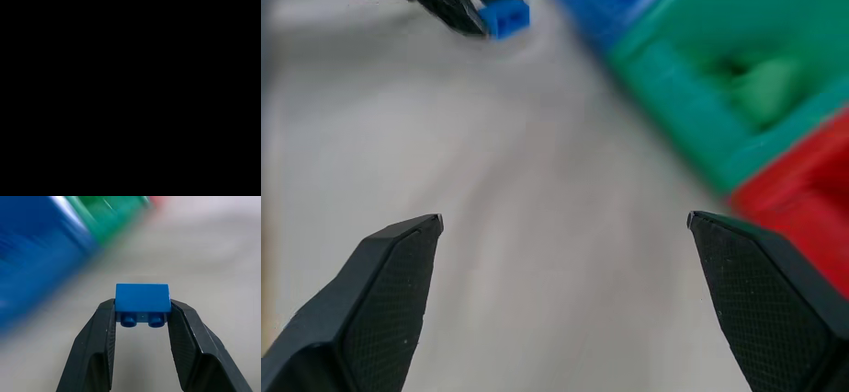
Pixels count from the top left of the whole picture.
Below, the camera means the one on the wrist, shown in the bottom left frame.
(1) Farther one, the blue block at (143, 298) or point (202, 335)?
A) point (202, 335)
B) the blue block at (143, 298)
Solution: B
(2) What's the as-the-crow-flies distance from point (83, 335) to point (157, 301)?
A) 0.08 meters
B) 0.04 meters
C) 0.30 meters
D) 0.16 meters
Solution: B
(3) What distance is there between the blue block at (143, 298) and point (148, 314)?
Solution: 0.01 meters
(4) farther from camera: point (208, 342) or point (157, 301)?
A) point (208, 342)
B) point (157, 301)
Solution: B
